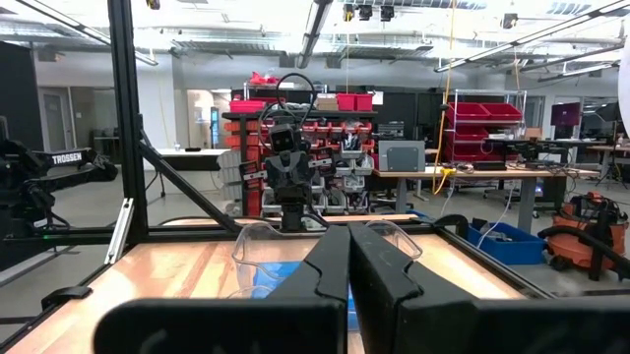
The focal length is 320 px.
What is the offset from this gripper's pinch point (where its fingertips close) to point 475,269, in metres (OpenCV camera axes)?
(0.290, 0.154, 0.493)

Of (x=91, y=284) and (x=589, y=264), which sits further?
(x=589, y=264)

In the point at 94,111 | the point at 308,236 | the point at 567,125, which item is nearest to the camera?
the point at 308,236

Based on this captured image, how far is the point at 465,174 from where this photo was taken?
7.676 feet

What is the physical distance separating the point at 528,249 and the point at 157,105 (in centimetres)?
485.5

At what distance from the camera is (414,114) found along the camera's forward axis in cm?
464.4

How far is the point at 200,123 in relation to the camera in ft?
15.78

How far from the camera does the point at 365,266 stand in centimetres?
7.9

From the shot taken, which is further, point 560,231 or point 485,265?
point 560,231

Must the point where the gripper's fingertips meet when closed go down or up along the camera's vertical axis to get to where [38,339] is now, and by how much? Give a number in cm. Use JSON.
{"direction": "down", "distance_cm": 18.6}

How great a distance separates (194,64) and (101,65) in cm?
131.0

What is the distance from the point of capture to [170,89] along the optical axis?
4699mm

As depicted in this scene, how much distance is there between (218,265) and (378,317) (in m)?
0.60

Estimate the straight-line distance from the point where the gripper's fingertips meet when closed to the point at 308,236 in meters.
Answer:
0.68

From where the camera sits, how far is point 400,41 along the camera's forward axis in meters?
4.55

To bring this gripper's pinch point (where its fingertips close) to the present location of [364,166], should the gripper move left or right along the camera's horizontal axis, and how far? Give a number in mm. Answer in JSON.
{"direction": "right", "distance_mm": 339}

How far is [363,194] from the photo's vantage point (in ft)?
7.95

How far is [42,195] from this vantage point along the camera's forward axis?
0.72 metres

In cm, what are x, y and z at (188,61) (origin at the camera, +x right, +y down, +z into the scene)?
(-189.8, -174.1, 472.2)

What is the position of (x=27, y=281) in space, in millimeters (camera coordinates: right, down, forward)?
(-2100, 746, 2306)

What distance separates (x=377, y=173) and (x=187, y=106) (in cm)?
357.4

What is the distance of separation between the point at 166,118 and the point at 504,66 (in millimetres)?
5234

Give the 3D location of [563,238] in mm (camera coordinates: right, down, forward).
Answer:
(1841, 445, 2367)

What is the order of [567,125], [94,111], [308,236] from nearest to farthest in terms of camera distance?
[308,236]
[567,125]
[94,111]

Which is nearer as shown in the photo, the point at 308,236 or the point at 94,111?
the point at 308,236

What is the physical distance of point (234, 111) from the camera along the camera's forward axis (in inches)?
102.06

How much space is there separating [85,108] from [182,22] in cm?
199.4
